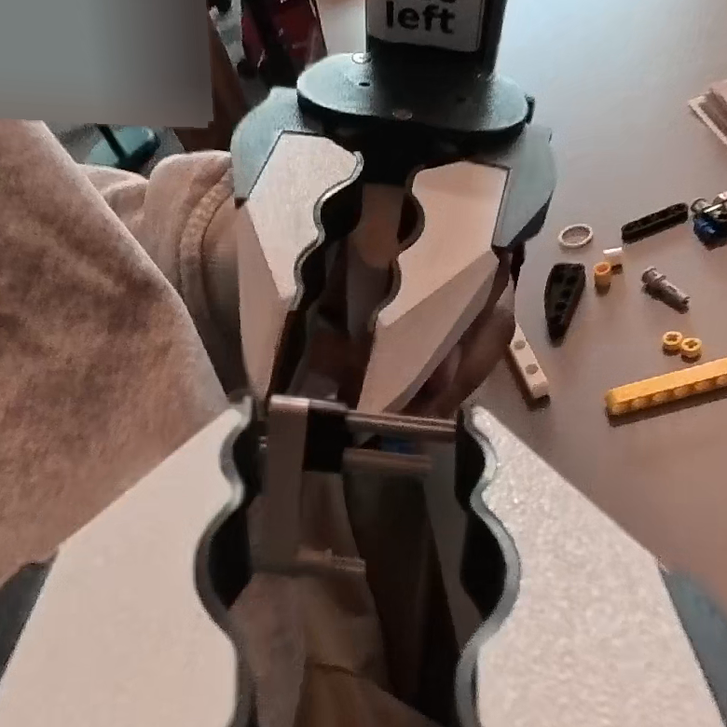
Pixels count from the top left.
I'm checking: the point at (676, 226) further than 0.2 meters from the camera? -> yes
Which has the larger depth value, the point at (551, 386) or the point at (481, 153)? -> Between the point at (551, 386) and the point at (481, 153), the more distant from the lens is the point at (551, 386).
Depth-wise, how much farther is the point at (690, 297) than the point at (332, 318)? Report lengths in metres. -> Subtracting the depth of the point at (332, 318) from that of the point at (690, 297) gives 0.077 meters.
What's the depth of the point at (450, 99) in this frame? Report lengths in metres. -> Along the camera's viewing axis, the point at (450, 99) is 0.246 meters out.
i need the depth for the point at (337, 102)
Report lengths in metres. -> In camera coordinates, the point at (337, 102) has a depth of 0.238 meters.
